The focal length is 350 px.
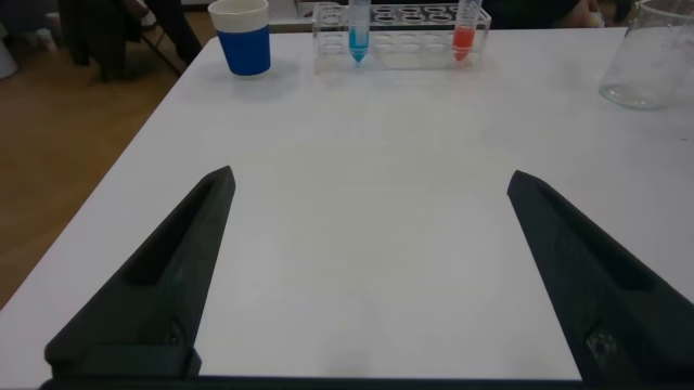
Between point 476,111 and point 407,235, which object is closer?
point 407,235

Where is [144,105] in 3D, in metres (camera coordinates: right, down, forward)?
(-1.071, -0.481, 1.896)

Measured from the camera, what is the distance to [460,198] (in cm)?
31.7

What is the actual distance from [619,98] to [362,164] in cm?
33.3

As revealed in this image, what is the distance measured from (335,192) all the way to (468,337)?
0.538 feet

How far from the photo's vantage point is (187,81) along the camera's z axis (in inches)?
19.35

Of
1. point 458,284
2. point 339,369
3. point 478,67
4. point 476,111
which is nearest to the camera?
point 339,369

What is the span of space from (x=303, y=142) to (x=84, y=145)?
1728mm

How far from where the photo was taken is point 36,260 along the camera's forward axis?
1150 mm

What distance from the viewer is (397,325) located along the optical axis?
0.768ft

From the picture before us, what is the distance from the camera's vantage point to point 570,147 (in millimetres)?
370

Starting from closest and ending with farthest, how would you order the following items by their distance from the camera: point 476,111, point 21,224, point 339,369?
point 339,369 → point 476,111 → point 21,224

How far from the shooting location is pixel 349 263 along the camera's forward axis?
0.884 ft

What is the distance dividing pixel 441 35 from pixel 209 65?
38.7 cm

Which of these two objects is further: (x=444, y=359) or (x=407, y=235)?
(x=407, y=235)

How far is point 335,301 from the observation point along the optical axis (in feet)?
0.81

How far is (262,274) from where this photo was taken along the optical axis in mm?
264

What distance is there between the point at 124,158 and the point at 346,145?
0.775 ft

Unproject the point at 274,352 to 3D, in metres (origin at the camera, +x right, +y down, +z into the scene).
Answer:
(-0.042, 0.102, 0.223)

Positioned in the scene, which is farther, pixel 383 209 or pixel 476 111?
pixel 476 111

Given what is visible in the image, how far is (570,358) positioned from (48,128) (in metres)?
2.27

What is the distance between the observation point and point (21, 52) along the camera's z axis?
8.088ft

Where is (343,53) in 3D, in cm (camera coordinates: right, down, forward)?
(0.3, -20.1, 50.2)
